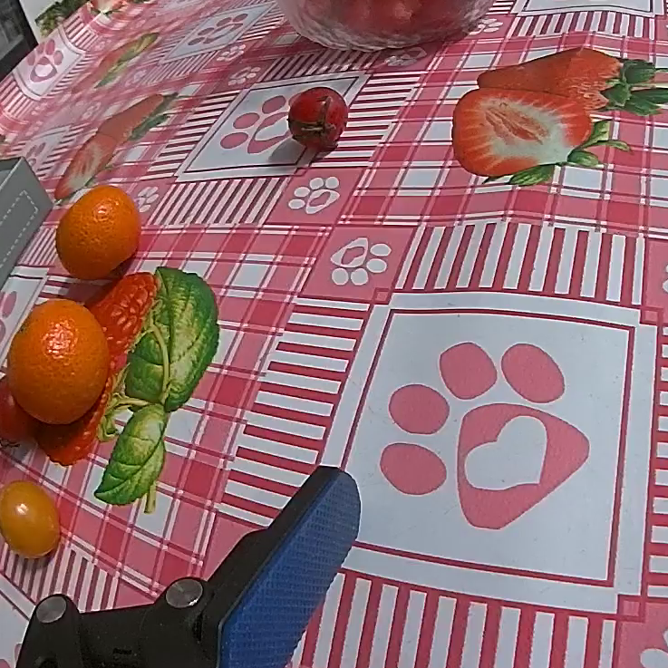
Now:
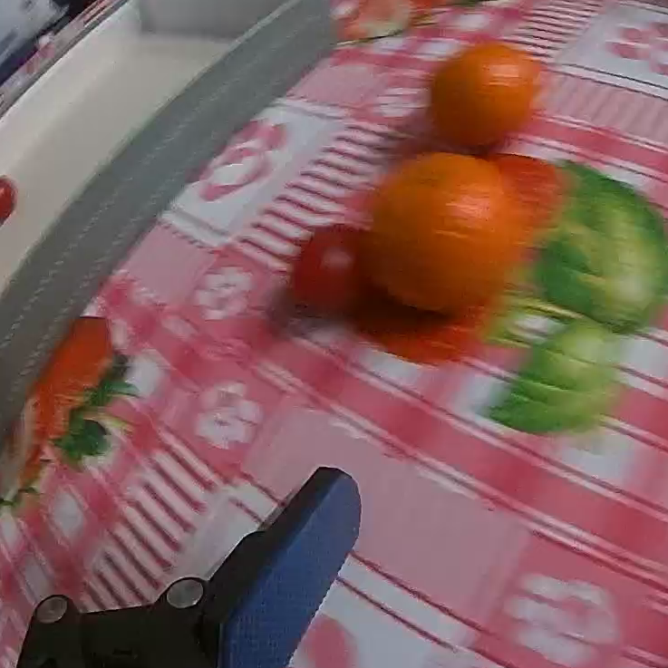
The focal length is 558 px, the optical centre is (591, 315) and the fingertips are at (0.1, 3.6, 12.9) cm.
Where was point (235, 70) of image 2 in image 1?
out of view
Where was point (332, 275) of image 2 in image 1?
[10, 413]
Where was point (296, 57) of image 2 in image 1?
[18, 229]
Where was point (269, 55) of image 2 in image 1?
out of view
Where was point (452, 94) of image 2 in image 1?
[65, 246]
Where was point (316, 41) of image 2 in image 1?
[30, 210]
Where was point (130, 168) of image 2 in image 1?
out of view
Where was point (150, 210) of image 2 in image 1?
out of view
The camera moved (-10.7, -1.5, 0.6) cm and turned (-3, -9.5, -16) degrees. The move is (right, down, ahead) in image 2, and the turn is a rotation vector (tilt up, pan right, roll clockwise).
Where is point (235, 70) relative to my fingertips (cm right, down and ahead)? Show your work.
Same point in image 1: out of view, so can't triangulate
Depth ≈ 16.7 cm
Right of the camera ≈ -13.7 cm
Down from the camera ≈ -9.4 cm
Offset = (right, down, depth) - fingertips = (-13.7, -9.4, 16.7) - (0.1, 3.6, 12.9) = (-13.8, -13.0, 3.8) cm
If I closed now, would that point be between the fingertips? no
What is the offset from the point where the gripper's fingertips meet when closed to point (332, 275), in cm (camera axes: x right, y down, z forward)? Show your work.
Same point in image 1: (10, 413)
Lens distortion: too large to triangulate
Depth ≈ 12.5 cm
Right of the camera ≈ -6.3 cm
Down from the camera ≈ -1.0 cm
Offset = (right, down, depth) - fingertips = (-6.3, -1.0, 12.5) - (0.1, 3.6, 12.9) = (-6.4, -4.6, -0.4) cm
If I closed now, would that point be between the fingertips? no
